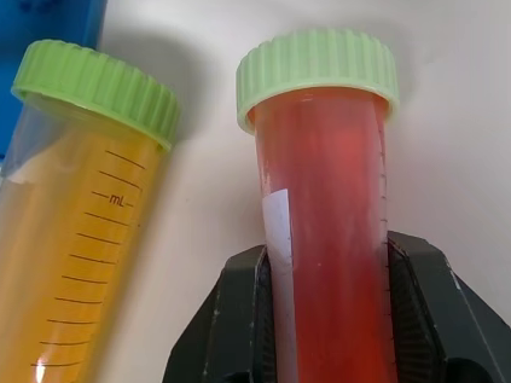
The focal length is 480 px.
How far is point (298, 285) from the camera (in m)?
0.088
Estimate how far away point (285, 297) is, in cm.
9.0
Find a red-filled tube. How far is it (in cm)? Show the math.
Location: (319, 134)
Endpoints: (274, 275), (387, 268)
Apparent size = sqrt((387 - 274)^2 + (275 - 268)^2) = 113 px
Real size ≈ 2.1 cm
Depth = focal length * real size / apparent size = 480 * 2.1 / 113 = 8.9 cm
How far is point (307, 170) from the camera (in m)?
0.088
